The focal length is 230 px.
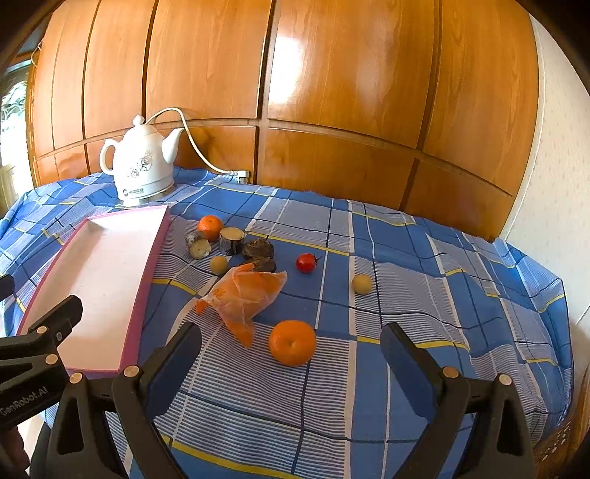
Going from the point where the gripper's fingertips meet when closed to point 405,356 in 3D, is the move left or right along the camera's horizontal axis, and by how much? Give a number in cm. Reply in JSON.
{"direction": "right", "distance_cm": 4.7}

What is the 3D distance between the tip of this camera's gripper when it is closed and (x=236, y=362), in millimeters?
89

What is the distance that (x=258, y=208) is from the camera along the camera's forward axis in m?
0.430

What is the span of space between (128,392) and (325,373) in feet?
0.563

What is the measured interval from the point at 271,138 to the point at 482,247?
615mm

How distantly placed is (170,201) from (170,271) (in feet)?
0.776

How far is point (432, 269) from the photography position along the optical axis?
0.337 meters

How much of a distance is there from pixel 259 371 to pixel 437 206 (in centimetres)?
57.7

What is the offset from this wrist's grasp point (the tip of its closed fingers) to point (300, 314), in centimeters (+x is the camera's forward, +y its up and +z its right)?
(11.4, -2.6, 1.0)

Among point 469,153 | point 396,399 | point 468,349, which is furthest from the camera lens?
point 469,153

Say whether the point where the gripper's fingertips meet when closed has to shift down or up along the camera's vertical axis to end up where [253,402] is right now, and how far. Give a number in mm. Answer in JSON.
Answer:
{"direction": "down", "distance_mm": 77}

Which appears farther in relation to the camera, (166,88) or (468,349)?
(166,88)

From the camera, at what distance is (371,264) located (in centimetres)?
33.0

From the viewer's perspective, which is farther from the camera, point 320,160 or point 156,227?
point 320,160

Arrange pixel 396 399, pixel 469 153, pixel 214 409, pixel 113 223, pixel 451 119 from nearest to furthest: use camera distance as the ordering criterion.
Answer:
pixel 214 409 < pixel 396 399 < pixel 113 223 < pixel 451 119 < pixel 469 153

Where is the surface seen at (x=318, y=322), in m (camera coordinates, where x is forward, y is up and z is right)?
(0.236, -0.070, 0.031)

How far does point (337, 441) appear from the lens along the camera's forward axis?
13.0 cm

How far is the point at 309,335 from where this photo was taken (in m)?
0.184

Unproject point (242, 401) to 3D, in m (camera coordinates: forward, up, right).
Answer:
(0.149, -0.113, -0.038)

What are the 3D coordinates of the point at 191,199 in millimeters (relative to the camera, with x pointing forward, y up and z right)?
(425, 120, -204)

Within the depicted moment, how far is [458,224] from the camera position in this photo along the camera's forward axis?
51.1 centimetres

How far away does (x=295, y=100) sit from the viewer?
1.389 feet

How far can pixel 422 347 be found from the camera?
0.207 meters

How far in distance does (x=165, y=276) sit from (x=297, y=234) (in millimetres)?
216

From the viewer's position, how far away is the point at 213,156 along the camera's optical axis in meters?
0.534

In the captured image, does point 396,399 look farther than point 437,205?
No

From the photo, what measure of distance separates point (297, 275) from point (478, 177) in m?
0.561
